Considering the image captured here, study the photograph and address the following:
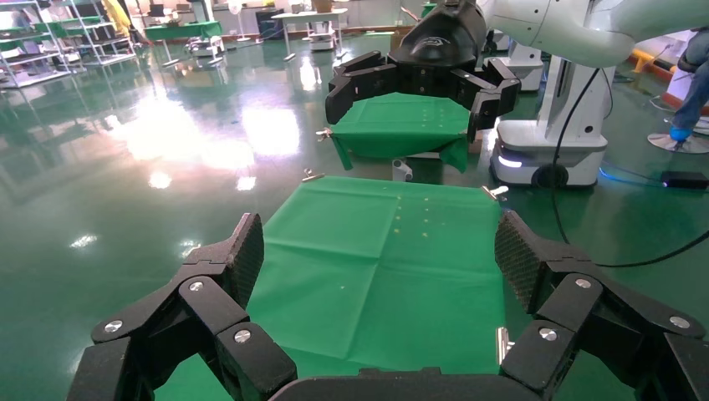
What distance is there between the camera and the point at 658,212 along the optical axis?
5.607 feet

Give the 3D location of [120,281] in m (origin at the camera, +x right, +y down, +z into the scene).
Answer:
(-1.049, 0.345, 1.613)

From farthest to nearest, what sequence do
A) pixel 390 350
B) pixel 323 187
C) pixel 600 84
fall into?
pixel 600 84 → pixel 323 187 → pixel 390 350

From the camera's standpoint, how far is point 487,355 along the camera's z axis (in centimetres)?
63.1

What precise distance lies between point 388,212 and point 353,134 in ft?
1.997

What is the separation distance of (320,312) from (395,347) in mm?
163

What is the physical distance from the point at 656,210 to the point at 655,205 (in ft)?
0.169

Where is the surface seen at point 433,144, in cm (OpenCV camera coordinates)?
(32.5, -25.0, 151.4)

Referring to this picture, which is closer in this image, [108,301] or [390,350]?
[390,350]

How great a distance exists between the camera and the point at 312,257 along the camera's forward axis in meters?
0.848

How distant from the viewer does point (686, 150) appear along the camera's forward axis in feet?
7.424

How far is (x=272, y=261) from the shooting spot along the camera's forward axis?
2.751ft

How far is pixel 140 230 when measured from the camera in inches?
76.09

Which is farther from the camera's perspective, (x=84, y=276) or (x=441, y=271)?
(x=84, y=276)

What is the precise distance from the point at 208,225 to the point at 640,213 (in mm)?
2160

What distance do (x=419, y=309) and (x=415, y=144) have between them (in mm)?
935

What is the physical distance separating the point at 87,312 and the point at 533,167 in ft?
7.023

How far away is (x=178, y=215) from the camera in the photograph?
2049 millimetres

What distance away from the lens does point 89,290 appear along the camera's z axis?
1567 mm

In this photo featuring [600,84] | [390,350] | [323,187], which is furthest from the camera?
[600,84]

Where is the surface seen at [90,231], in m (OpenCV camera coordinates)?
(-1.415, 0.144, 1.928)

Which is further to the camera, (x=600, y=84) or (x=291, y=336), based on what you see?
(x=600, y=84)

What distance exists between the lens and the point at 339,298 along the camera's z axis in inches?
29.27
